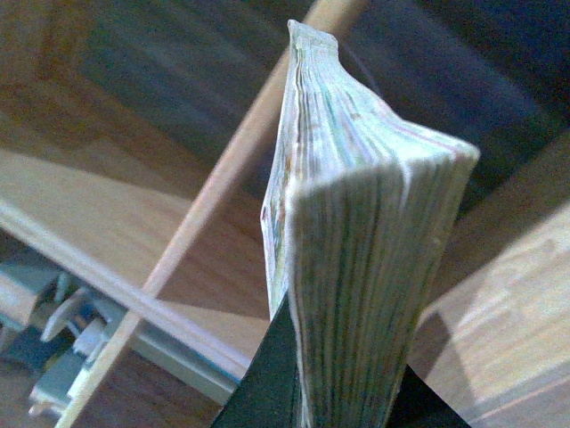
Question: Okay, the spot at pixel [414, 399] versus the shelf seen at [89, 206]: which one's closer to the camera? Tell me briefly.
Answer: The spot at pixel [414, 399], it seems.

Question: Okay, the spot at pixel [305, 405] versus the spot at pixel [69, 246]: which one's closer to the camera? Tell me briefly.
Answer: The spot at pixel [305, 405], it seems.

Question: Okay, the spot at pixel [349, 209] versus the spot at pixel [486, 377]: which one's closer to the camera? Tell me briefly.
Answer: The spot at pixel [349, 209], it seems.

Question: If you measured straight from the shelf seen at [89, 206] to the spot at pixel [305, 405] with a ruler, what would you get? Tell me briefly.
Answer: My estimate is 16.1 in.

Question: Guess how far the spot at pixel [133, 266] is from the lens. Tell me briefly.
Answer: It's about 15.2 in away.

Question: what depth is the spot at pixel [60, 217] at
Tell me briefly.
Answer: About 14.9 in from the camera.

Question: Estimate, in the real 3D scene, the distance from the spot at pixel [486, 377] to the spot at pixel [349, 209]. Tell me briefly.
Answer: I get 16.3 in.

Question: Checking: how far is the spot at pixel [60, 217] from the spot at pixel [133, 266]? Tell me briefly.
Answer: Best guess: 3.7 in.

